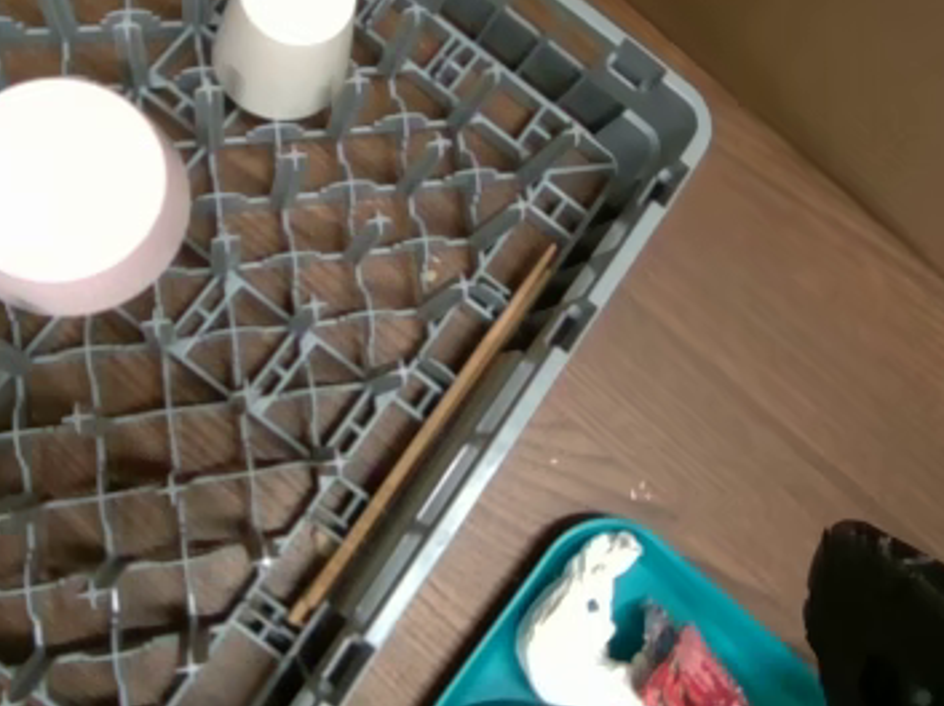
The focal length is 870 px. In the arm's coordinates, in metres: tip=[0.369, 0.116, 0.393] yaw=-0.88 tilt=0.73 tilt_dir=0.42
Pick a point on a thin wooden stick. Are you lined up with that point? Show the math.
Thin wooden stick: pixel (522, 298)
Spot straight below the gripper: (223, 477)
Offset right in the image ≈ 0.166 m
Offset up in the image ≈ 0.102 m
Image right, in the arm's axes = (cos(yaw), sin(yaw)) = (cos(-0.88), sin(-0.88)) = (0.637, -0.771)
Image up, in the arm's axes = (-sin(yaw), cos(yaw)) = (0.771, 0.637)
Move = offset right · image right + offset up · image up = 0.166 · (0.637, -0.771) + 0.102 · (0.771, 0.637) = (0.184, -0.063) m
New position = tip + move = (0.369, 0.116) + (0.184, -0.063) = (0.553, 0.053) m
Distance to move = √(0.184² + (-0.063)²) = 0.194 m
Lined up (within 0.02 m)? 0.194 ≥ 0.02, so no
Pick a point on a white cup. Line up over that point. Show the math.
White cup: pixel (284, 36)
Spot straight below the gripper: (223, 477)
Offset right in the image ≈ 0.013 m
Offset up in the image ≈ 0.207 m
Image right, in the arm's axes = (cos(yaw), sin(yaw)) = (cos(-0.88), sin(-0.88)) = (0.637, -0.771)
Image up, in the arm's axes = (-sin(yaw), cos(yaw)) = (0.771, 0.637)
Move = offset right · image right + offset up · image up = 0.013 · (0.637, -0.771) + 0.207 · (0.771, 0.637) = (0.168, 0.122) m
New position = tip + move = (0.369, 0.116) + (0.168, 0.122) = (0.537, 0.238) m
Distance to move = √(0.168² + 0.122²) = 0.208 m
Lined up before moving (within 0.02 m)? 0.208 ≥ 0.02, so no
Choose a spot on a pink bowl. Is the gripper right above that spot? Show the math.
Pink bowl: pixel (65, 175)
Spot straight below the gripper: (223, 477)
Offset right in the image ≈ -0.082 m
Offset up in the image ≈ 0.136 m
Image right, in the arm's axes = (cos(yaw), sin(yaw)) = (cos(-0.88), sin(-0.88)) = (0.637, -0.771)
Image up, in the arm's axes = (-sin(yaw), cos(yaw)) = (0.771, 0.637)
Move = offset right · image right + offset up · image up = -0.082 · (0.637, -0.771) + 0.136 · (0.771, 0.637) = (0.053, 0.150) m
New position = tip + move = (0.369, 0.116) + (0.053, 0.150) = (0.422, 0.266) m
Distance to move = √(0.053² + 0.150²) = 0.159 m
Lined up (within 0.02 m)? 0.159 ≥ 0.02, so no
